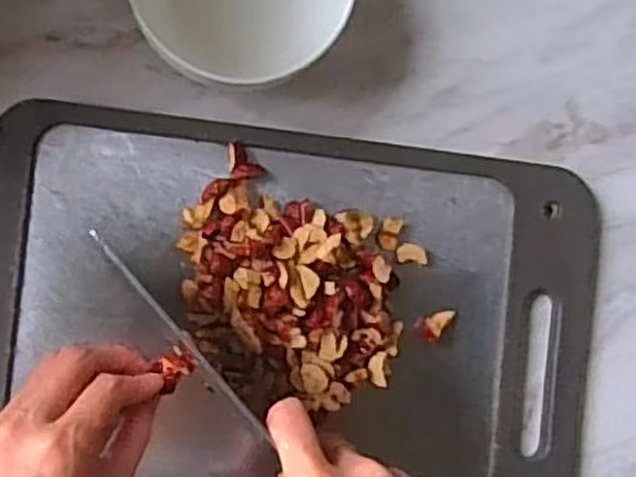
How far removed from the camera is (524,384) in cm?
48.3

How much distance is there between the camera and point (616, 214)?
0.51 meters

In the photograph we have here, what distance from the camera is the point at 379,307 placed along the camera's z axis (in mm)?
442

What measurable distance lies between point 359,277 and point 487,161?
11.1cm

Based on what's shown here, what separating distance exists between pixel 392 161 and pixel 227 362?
0.15 metres

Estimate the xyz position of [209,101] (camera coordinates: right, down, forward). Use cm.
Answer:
(-6.4, -7.8, 45.3)

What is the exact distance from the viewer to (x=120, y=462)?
37.8 centimetres

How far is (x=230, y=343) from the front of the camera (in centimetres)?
42.8

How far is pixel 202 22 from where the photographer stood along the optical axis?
0.43m

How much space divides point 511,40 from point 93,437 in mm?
341

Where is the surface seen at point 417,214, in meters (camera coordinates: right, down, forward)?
(0.057, -0.013, 0.465)

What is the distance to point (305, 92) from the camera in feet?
1.53

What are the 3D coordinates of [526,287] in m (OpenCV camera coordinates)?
(0.122, 0.030, 0.477)

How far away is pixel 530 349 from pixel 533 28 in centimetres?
19.7

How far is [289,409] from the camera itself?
0.34m

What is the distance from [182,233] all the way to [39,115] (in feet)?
0.33

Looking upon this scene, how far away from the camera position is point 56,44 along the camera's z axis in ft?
1.46
